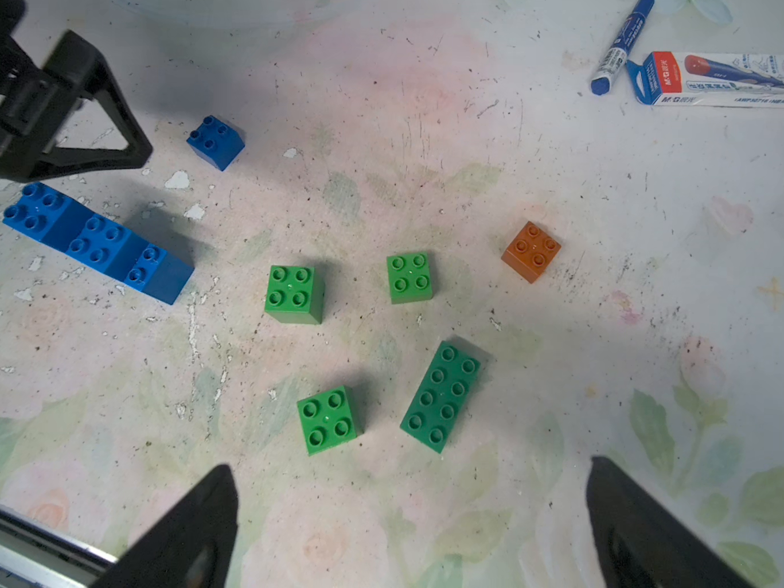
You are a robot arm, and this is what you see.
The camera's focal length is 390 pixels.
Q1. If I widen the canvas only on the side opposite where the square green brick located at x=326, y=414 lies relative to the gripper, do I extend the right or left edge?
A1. Right.

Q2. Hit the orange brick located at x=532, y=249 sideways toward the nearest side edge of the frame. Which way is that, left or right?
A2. Right.

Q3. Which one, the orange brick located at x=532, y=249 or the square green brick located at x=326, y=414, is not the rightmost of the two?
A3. The square green brick.

